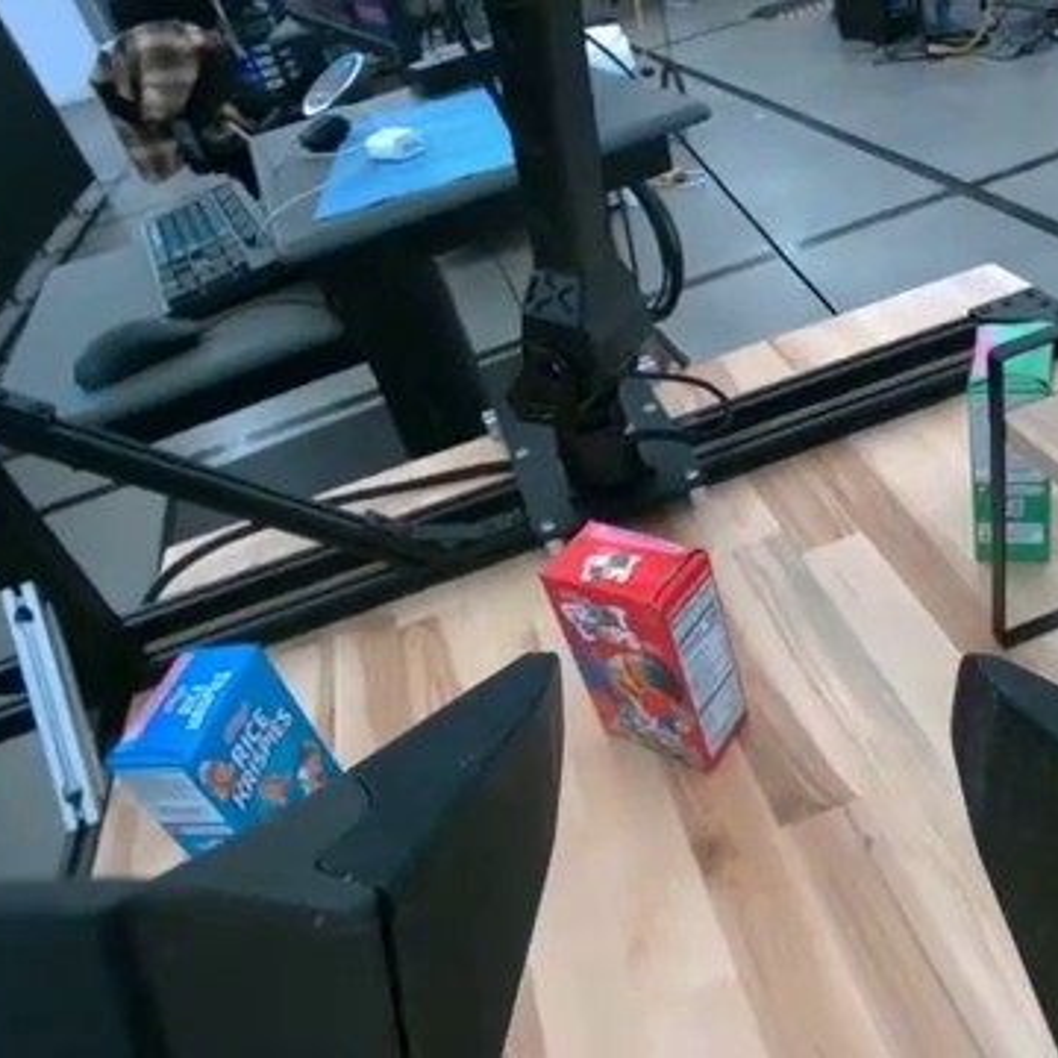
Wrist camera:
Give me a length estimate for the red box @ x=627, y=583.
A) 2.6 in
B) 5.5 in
B) 5.5 in
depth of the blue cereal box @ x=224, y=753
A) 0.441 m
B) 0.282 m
A) 0.441 m
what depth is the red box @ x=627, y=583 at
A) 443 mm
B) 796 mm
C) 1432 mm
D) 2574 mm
A) 443 mm
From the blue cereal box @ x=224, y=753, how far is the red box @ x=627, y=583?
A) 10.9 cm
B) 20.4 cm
B) 20.4 cm
